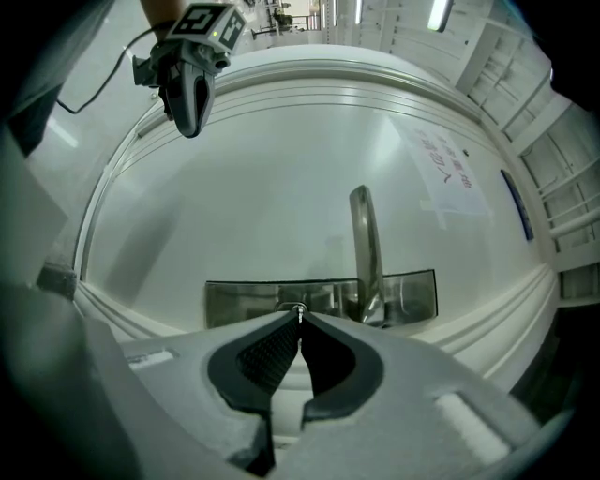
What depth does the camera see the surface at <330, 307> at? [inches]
6.1 inches.
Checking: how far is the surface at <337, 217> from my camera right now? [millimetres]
195 millimetres.
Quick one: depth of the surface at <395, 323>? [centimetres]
14.3 centimetres.
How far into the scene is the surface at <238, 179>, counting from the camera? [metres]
0.231 metres.
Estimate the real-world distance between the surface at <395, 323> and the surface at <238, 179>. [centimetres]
32.5 centimetres.
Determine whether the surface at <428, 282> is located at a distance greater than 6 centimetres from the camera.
Yes.
